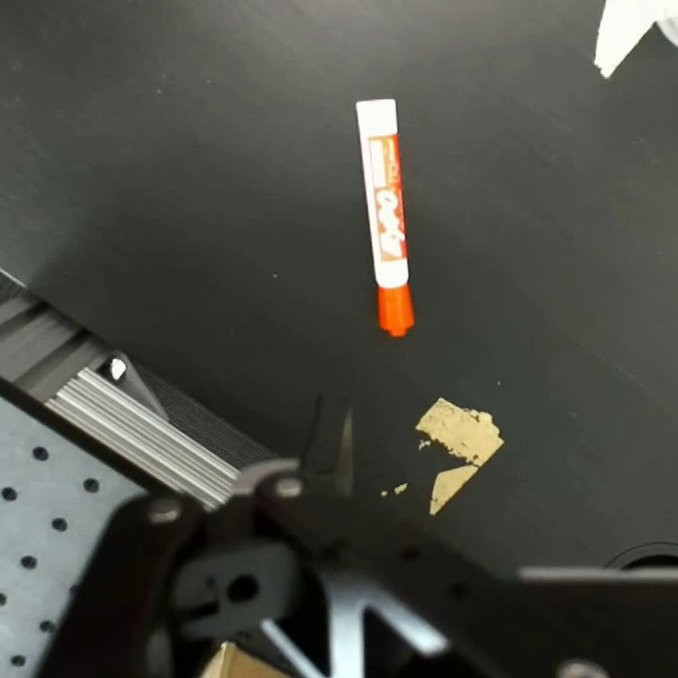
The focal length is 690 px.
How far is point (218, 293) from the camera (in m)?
0.37
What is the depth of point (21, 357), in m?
0.31
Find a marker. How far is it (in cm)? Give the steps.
Location: (387, 202)
Opposite edges: (375, 100), (395, 337)
Span in pixels = √((395 - 375)² + (337 - 100)²) = 238 px
Actual span ≈ 12.5 cm
Distance from the camera = focal length · actual span / span in pixels = 690 · 12.5 / 238 = 36.2 cm
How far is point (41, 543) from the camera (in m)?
0.31
